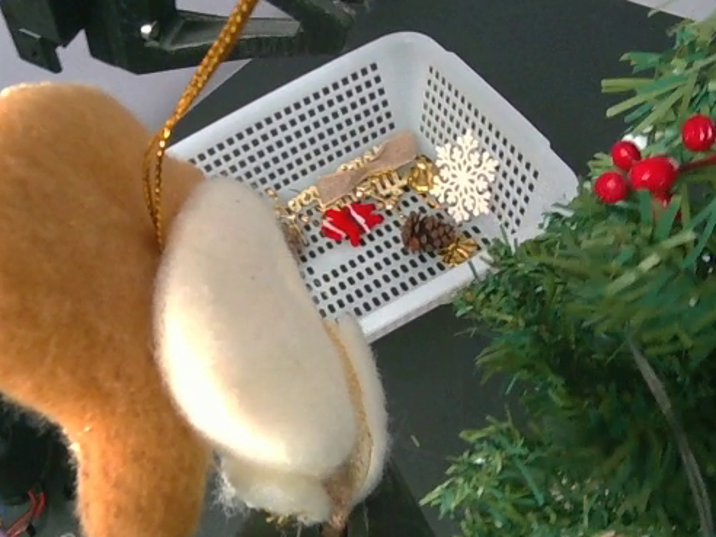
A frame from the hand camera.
[INFO] the pinecone near (427, 232) long side: 50 millimetres
[INFO] real length of the felt ornament near (278, 384): 46 millimetres
[INFO] the felt ornament near (278, 384) camera distance: 72 millimetres
[INFO] required jaw opening for the pinecone near (427, 232): 34 millimetres
